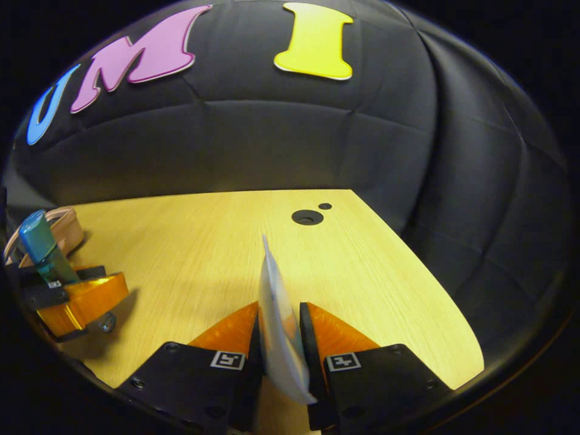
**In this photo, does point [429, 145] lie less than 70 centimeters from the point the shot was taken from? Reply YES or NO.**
YES

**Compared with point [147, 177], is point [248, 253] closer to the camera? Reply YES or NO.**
YES

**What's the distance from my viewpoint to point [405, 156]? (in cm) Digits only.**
42.5

